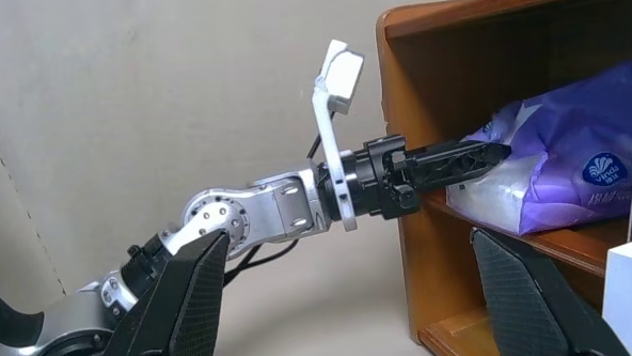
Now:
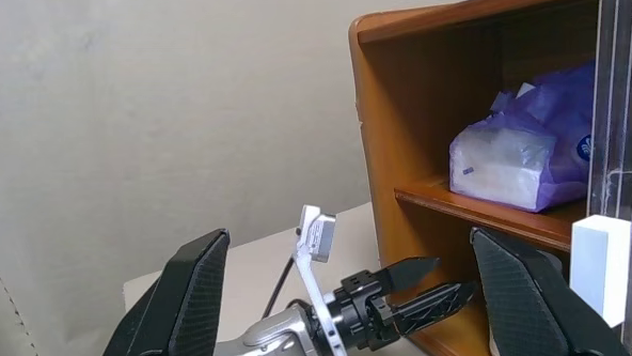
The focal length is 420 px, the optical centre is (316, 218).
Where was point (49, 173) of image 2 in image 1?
[94, 162]
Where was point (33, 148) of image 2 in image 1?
[80, 137]
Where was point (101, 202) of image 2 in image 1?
[142, 191]
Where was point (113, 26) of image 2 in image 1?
[158, 19]
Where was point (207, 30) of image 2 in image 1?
[249, 23]
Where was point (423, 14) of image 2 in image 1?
[453, 7]
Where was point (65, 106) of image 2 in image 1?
[111, 97]
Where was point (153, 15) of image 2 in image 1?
[196, 8]
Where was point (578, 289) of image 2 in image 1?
[610, 324]
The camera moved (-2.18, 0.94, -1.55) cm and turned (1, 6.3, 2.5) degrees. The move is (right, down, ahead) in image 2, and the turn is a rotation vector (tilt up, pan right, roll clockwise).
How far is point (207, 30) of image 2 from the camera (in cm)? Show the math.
Match in image 1: (249, 23)
Lens distortion: small
Without the rotation = (249, 23) rotated by (-1, -6.3, -2.5) degrees = (193, 31)
Shift in x = 193 − 207 = -14 px
Pixels from centre = 193 − 316 = -123 px
Depth = (focal length × move right − pixels from centre × move ahead) / shift = (420 × (-2.18) − (-123) × (-1.55)) / (-14) = (-915.6 − 190.65) / (-14) = -1106.25 / (-14) = 79.0 cm
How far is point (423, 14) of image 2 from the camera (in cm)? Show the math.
Match in image 1: (453, 7)
Lens distortion: small
Without the rotation = (453, 7) rotated by (-1, -6.3, -2.5) degrees = (394, 17)
Shift in x = 394 − 423 = -29 px
Pixels from centre = 394 − 316 = 78 px
Depth = (focal length × move right − pixels from centre × move ahead) / shift = (420 × (-2.18) − 78 × (-1.55)) / (-29) = (-915.6 − (-120.9)) / (-29) = -794.7 / (-29) = 27.4 cm
